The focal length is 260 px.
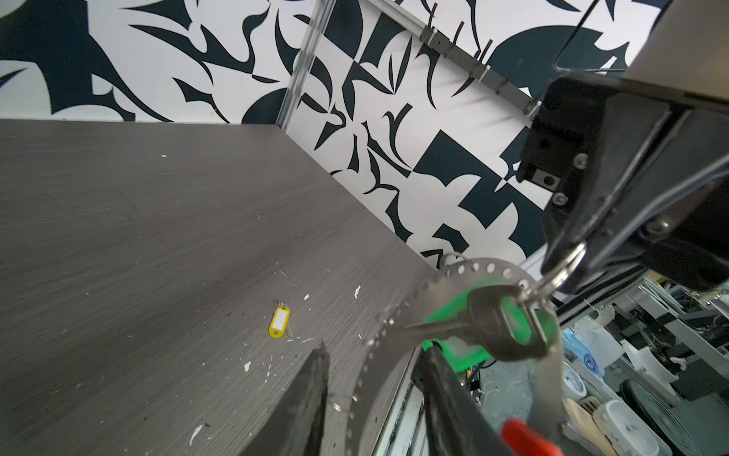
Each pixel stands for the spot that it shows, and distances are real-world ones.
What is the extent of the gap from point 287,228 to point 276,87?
0.502 meters

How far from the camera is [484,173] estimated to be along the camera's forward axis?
685 millimetres

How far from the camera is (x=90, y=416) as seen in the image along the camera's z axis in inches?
9.28

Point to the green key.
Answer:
(443, 315)

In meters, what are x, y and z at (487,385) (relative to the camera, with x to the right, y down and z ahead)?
(0.230, 0.320, 0.518)

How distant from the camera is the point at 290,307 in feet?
1.374

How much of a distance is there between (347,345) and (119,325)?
295mm

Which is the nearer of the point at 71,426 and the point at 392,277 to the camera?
the point at 71,426

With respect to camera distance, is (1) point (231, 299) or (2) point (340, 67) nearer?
(1) point (231, 299)

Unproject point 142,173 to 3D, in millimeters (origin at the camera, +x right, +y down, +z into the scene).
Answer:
(-410, -73, 450)

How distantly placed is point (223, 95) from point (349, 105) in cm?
34.8

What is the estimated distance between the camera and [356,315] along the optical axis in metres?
0.477

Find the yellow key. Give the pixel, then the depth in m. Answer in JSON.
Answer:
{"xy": [279, 321], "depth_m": 0.389}

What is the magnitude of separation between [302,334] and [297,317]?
2.8 centimetres

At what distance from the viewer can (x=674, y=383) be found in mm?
914

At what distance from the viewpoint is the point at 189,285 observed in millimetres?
359

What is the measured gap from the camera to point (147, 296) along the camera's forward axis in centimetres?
32.3

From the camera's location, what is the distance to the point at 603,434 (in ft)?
1.707

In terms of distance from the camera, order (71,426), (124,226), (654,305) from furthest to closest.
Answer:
(654,305)
(124,226)
(71,426)
